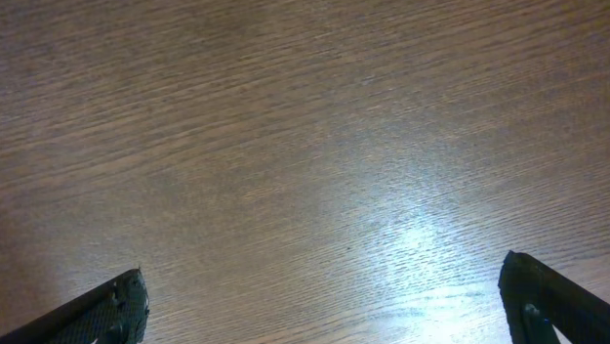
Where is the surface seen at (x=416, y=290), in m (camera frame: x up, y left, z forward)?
(-0.089, -0.083, 0.238)

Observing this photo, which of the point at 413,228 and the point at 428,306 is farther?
the point at 428,306

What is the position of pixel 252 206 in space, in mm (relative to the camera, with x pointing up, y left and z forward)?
(-22, 34, 201)

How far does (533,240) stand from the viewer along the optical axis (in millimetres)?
239

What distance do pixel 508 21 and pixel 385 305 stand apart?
20.5cm

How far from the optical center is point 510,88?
0.201 m

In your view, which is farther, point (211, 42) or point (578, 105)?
point (578, 105)

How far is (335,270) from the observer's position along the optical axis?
22.3 centimetres

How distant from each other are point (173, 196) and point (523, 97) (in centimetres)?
23.0

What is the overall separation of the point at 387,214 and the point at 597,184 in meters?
0.158

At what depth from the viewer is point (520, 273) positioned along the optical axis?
0.078 meters

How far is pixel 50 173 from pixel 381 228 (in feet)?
0.679

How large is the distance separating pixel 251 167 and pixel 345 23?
9.9 cm

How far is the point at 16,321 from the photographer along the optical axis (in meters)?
0.203

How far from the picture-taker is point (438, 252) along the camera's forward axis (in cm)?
23.1

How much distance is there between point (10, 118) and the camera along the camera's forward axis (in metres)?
0.168

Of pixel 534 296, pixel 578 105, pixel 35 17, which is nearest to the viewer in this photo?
pixel 534 296

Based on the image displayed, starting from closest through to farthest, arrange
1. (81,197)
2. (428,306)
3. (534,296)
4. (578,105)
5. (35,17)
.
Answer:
(534,296) → (35,17) → (81,197) → (578,105) → (428,306)

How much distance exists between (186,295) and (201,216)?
0.198 feet

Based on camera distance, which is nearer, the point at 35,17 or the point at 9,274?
the point at 35,17

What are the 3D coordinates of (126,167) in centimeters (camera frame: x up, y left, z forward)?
(0.3, 10.5, 18.4)

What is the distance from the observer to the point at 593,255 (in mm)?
251

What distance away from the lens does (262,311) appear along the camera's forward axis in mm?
226
